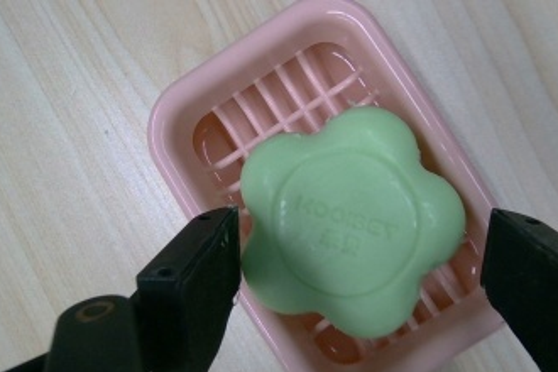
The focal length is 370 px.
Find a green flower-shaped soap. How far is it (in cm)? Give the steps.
Pixel: (352, 218)
Endpoints: (276, 135), (410, 316)
Size in the image = sqrt((410 - 276)**2 + (316 - 135)**2) = 225 px
True size ~ 6.1 cm
Distance = focal length * true size / size in the image = 370 * 6.1 / 225 = 10.0 cm
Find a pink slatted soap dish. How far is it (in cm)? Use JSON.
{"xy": [186, 97], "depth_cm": 11.8}
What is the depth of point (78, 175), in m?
0.155
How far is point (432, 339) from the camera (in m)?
0.118
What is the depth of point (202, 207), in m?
0.119
